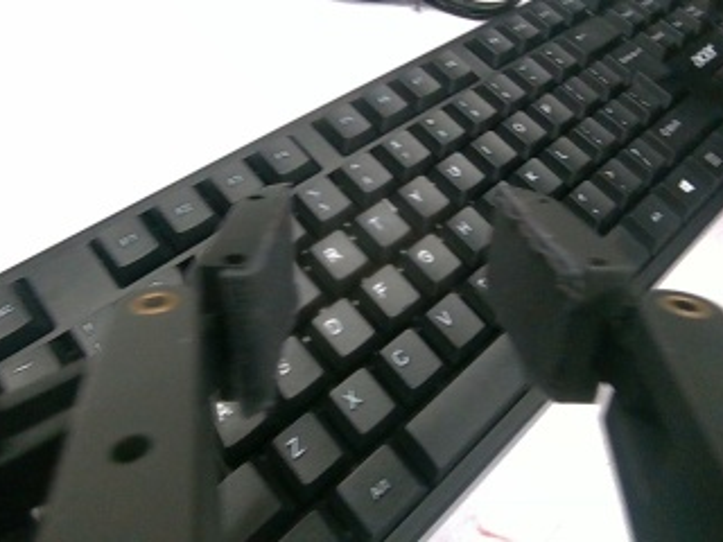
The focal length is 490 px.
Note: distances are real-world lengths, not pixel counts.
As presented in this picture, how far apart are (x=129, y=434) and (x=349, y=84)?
195mm

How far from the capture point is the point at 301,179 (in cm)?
16.7

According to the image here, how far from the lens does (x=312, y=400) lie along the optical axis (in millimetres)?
134

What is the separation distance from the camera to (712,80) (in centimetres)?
23.1

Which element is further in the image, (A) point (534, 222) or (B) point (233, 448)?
(B) point (233, 448)

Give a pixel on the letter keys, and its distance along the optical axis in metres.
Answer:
[378,296], 0.146 metres

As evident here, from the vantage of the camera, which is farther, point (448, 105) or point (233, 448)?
point (448, 105)

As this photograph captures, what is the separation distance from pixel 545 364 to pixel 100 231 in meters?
0.130

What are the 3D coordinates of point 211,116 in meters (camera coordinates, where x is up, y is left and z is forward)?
(0.063, 0.061, 0.199)

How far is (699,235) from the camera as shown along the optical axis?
205 millimetres

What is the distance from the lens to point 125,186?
0.177 metres

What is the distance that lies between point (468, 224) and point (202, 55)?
143mm

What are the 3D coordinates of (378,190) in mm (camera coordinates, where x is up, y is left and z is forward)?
(27, -6, 165)

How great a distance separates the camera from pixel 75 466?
52 mm

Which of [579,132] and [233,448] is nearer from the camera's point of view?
[233,448]

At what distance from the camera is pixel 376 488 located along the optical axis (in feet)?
0.404

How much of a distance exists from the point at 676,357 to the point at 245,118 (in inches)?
7.05

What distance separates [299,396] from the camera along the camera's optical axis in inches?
5.14
